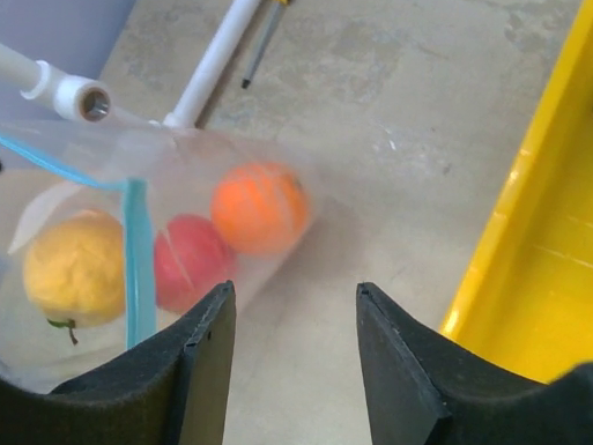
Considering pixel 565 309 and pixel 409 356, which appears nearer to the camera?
pixel 409 356

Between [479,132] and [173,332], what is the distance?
1.162 ft

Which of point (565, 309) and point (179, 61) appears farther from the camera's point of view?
point (179, 61)

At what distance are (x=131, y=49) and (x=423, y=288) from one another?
477mm

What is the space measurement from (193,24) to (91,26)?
0.505 ft

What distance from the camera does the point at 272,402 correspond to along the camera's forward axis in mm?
424

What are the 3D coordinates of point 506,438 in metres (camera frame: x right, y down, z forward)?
(0.020, 0.020, 0.047)

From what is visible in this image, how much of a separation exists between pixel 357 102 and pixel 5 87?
0.420 metres

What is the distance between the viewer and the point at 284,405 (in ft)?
1.372

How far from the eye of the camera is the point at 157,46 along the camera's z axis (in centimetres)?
60.8

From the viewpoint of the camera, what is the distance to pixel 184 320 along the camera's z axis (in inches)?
4.21

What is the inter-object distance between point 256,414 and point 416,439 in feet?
1.263

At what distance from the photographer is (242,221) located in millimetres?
356

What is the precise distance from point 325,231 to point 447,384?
36.9 cm

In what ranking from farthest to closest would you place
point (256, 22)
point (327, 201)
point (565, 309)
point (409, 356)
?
point (256, 22)
point (327, 201)
point (565, 309)
point (409, 356)

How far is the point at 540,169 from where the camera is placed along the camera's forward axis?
0.328 m

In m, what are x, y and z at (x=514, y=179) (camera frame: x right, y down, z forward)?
(0.139, -0.027, 0.316)

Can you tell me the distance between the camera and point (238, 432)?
43.2 cm

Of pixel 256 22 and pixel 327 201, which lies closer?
pixel 327 201

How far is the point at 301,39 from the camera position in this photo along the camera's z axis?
506 millimetres

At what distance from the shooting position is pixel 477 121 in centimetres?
40.0

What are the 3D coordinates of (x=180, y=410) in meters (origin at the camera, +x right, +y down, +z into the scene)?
(-0.017, 0.028, 0.076)

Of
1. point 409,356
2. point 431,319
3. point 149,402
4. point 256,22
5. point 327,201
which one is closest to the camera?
point 149,402
